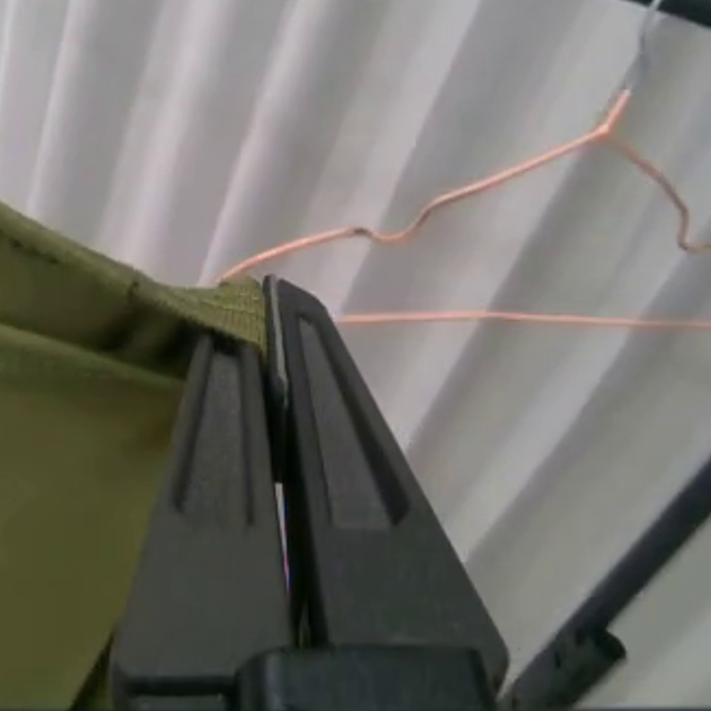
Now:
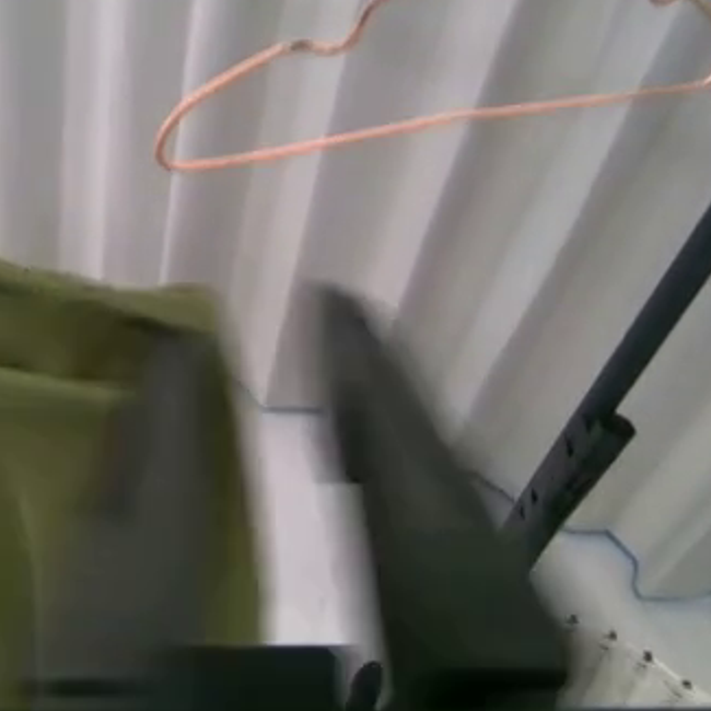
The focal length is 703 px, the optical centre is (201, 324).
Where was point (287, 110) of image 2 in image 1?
[314, 266]
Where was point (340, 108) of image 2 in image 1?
[365, 273]
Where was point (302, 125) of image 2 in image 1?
[326, 282]
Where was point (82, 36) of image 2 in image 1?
[134, 162]
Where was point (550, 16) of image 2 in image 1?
[572, 229]
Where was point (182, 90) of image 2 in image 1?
[218, 229]
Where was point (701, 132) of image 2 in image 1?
[703, 360]
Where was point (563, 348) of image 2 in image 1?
[550, 545]
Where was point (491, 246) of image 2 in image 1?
[491, 430]
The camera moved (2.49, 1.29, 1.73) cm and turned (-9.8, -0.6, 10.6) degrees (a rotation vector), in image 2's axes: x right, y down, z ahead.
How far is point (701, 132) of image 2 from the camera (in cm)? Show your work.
Match in image 1: (703, 360)
Lens distortion: too large to triangulate
Depth by eye ≈ 89.3 cm
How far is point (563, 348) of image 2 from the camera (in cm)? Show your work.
Match in image 1: (550, 545)
Lens distortion: small
With the camera's turn undone = (550, 545) rotated by (9.8, 0.6, -10.6) degrees = (572, 354)
Disparity in x = 572 − 563 = 9 px, too small to triangulate
Depth by eye ≈ 113.6 cm
